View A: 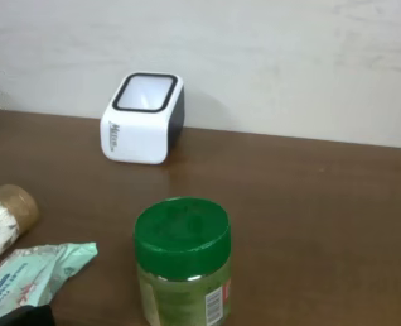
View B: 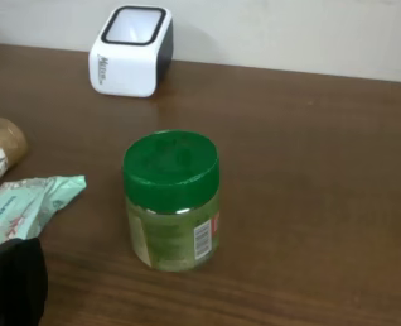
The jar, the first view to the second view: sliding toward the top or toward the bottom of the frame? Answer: toward the top
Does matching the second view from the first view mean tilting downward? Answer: yes
